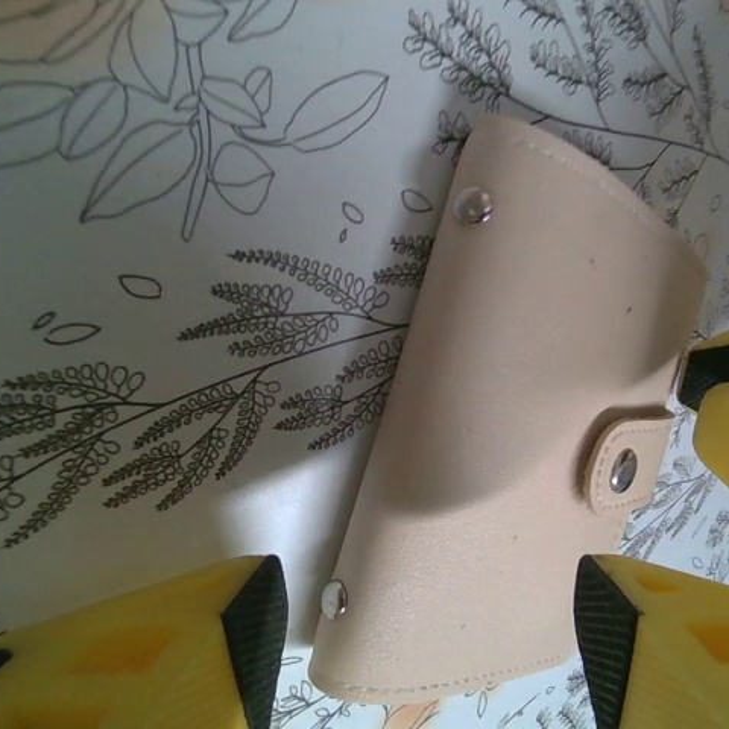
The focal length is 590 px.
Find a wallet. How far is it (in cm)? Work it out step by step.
Location: (521, 444)
Endpoints: (439, 696), (605, 169)
Apparent size = sqrt((605 - 439)**2 + (696 - 169)**2) = 553 px
Real size ~ 10.5 cm
Distance from the camera = focal length * real size / apparent size = 590 * 10.5 / 553 = 11.2 cm
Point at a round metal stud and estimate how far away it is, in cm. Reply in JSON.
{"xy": [473, 204], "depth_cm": 9.7}
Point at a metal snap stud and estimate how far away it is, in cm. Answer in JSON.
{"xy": [334, 591], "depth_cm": 10.5}
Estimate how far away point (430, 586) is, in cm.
10.7
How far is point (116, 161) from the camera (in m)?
0.07
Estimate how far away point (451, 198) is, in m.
0.10
